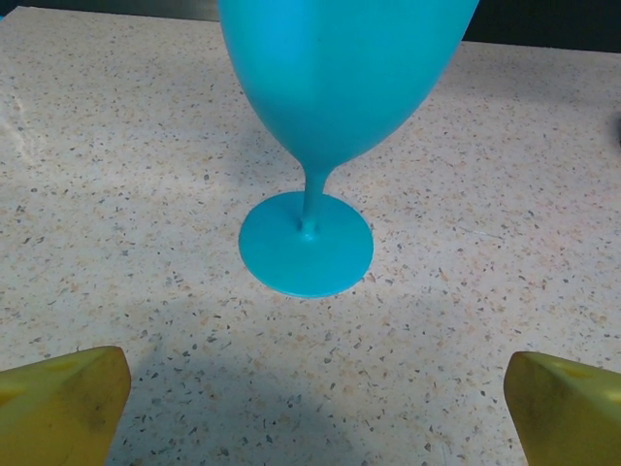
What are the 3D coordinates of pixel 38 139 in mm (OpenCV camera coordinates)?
(-184, -63, 252)

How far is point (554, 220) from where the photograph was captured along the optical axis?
243mm

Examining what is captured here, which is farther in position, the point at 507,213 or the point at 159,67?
the point at 159,67

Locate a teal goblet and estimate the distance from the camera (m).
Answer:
(307, 243), 0.207 m

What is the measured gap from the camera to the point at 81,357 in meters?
0.08

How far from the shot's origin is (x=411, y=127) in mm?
298

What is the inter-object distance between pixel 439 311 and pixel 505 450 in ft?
0.21

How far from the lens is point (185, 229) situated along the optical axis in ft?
0.69

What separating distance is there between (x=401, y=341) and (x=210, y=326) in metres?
0.09

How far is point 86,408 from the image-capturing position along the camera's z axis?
8.0 cm

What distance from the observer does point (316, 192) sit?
182 mm

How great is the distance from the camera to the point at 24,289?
0.18 m

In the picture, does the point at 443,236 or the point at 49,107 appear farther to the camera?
the point at 49,107

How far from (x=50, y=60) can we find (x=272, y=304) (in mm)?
305

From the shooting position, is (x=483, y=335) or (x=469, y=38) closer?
(x=483, y=335)

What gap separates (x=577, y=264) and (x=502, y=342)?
0.268ft

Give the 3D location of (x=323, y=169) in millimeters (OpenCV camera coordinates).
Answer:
(5, -26, 158)

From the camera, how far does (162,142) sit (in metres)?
0.26
